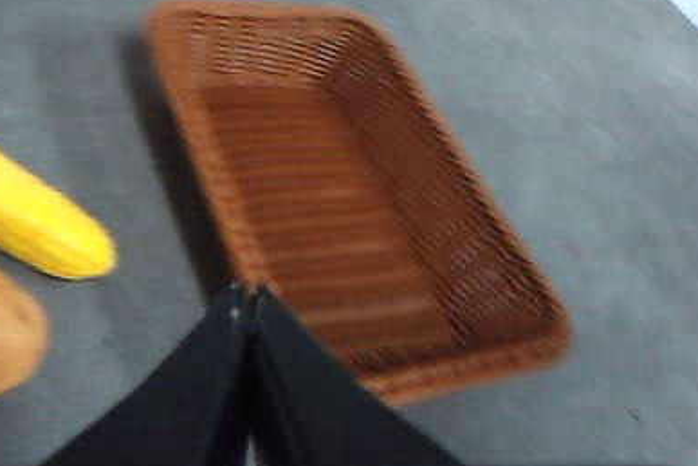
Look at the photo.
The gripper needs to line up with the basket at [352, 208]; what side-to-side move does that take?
Right 7.0 cm.
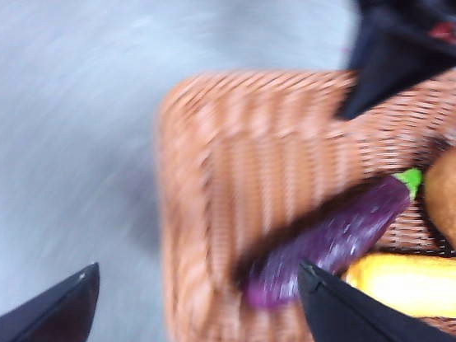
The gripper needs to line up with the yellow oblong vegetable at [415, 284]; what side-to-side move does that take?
Right 16.3 cm.
